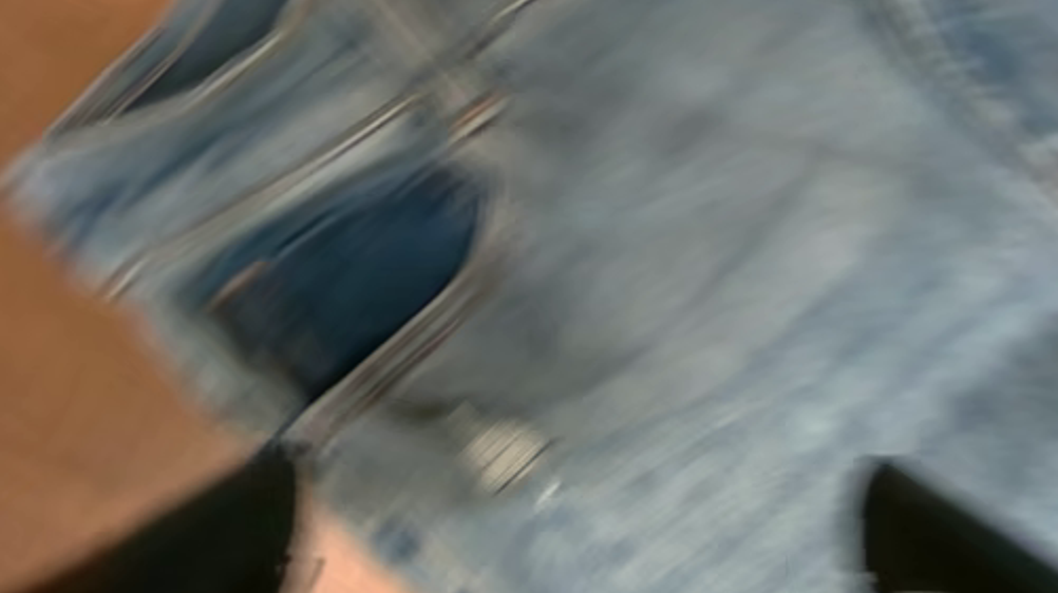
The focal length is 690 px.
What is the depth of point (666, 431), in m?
0.20
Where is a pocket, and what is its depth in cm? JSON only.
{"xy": [336, 271], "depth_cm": 19.2}
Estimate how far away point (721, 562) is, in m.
0.21
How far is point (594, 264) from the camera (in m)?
0.20
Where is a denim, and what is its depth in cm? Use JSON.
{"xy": [712, 169], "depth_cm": 19.6}
